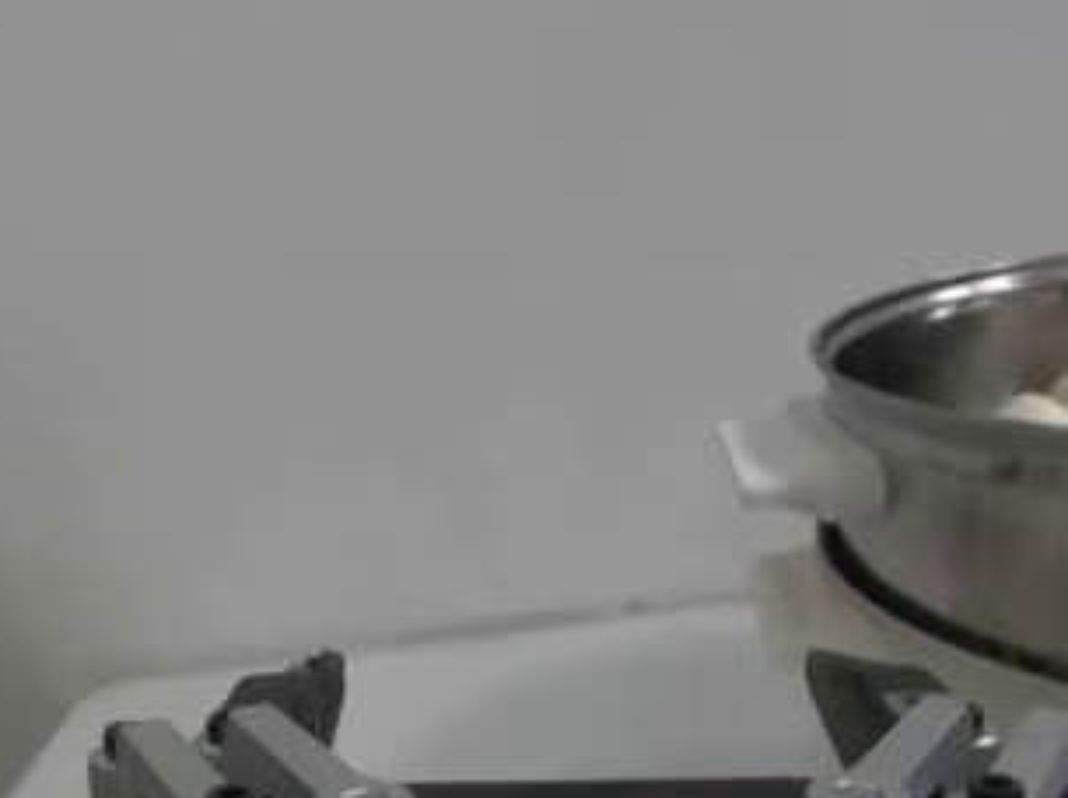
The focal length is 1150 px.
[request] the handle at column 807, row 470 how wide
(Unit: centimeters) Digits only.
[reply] 4.2
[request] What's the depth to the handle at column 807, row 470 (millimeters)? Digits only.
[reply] 372
